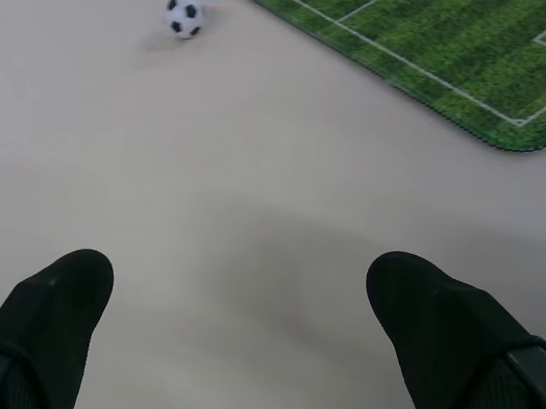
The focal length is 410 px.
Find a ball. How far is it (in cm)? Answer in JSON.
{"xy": [182, 18], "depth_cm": 24.3}
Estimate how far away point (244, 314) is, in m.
0.127
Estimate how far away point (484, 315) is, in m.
0.066
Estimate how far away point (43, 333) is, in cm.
6.7
